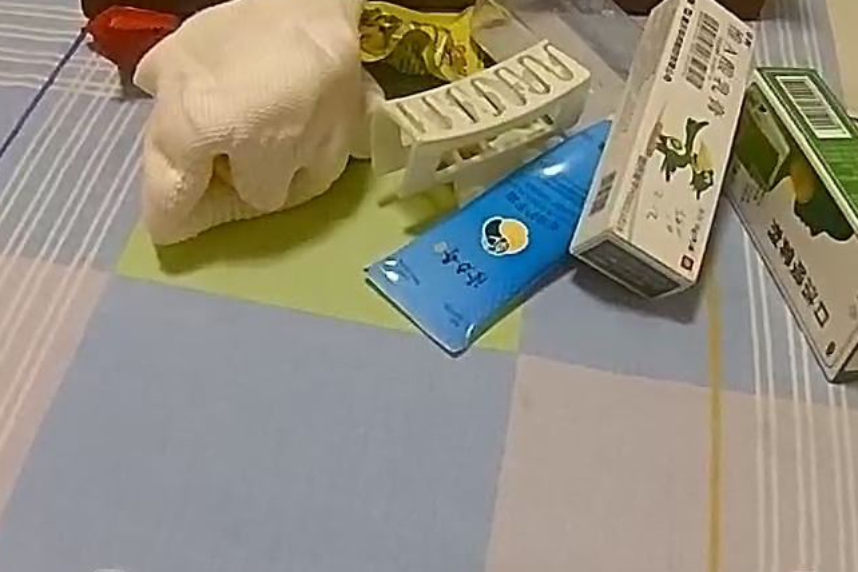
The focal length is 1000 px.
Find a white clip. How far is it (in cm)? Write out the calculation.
Pixel: (485, 111)
Edge pixels: (375, 167), (590, 83)
Apparent size = √((590 − 375)² + (167 − 83)²) = 231 px
Physical size ≈ 8.8 cm
Distance from the camera = focal length × physical size / apparent size = 1000 × 8.8 / 231 = 38.1 cm
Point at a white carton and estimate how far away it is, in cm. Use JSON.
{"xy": [666, 145], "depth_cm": 34.9}
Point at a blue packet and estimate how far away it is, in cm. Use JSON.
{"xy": [492, 251], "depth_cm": 36.1}
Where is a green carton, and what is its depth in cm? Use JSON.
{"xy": [846, 225], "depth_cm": 32.5}
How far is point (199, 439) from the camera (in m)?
0.308
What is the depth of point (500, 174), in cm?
38.1
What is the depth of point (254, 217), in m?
0.366
